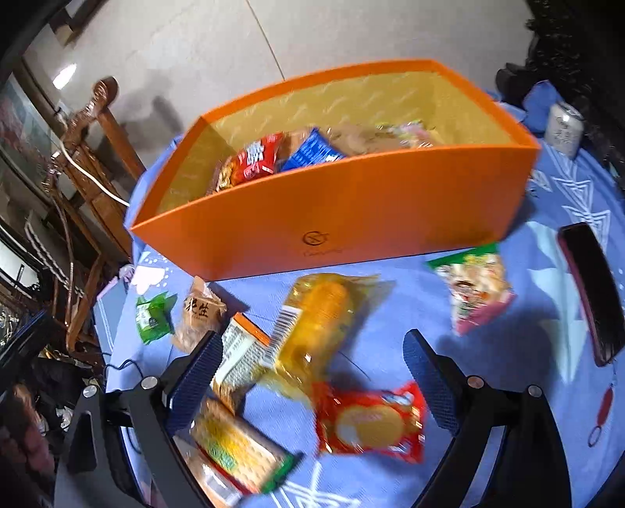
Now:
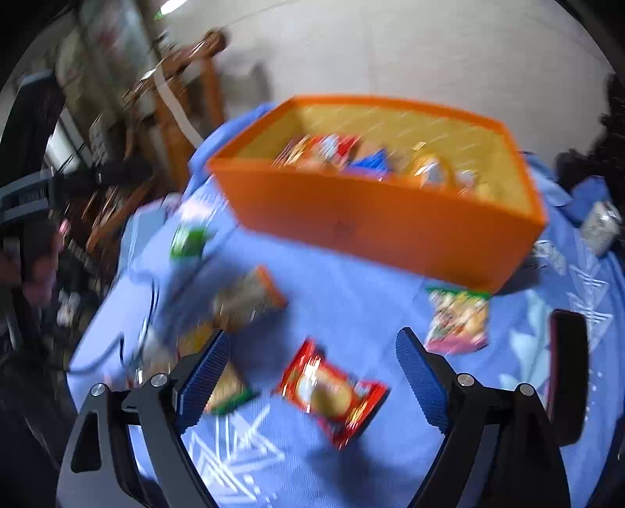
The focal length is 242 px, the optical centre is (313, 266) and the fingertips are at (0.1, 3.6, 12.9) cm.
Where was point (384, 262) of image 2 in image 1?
[373, 259]
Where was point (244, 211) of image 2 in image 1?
[195, 262]
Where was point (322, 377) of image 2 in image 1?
[357, 413]
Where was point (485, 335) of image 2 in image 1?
[510, 287]
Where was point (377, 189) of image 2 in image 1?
[330, 174]
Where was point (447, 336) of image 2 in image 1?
[474, 307]
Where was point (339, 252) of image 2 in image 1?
[318, 268]
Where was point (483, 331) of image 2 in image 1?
[507, 285]
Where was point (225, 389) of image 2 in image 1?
[264, 465]
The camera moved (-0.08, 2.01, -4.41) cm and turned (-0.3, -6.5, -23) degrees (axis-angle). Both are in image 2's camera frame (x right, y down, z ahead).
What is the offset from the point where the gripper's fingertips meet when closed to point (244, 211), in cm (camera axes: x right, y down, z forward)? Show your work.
In image 1: (195, 262)
Lens distortion: too large to triangulate
Estimated depth: about 28.2 cm
Right of the camera: about -8.5 cm
Down from the camera: about -6.6 cm
From the fingertips = (right, down, depth) - fingertips = (-8.5, -6.6, 28.2) - (0.1, 3.6, 12.9) = (-8.6, -10.2, 15.3) cm
Between the fingers? no
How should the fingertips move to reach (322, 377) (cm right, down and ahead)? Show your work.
In image 1: (357, 413)
Lens distortion: too large to triangulate
Estimated depth: about 18.1 cm
Right of the camera: about 0.7 cm
Down from the camera: about 9.0 cm
From the fingertips = (right, down, depth) - fingertips = (0.7, 9.0, 18.1) - (0.1, 3.6, 12.9) = (0.6, 5.4, 5.2) cm
Between the fingers? no
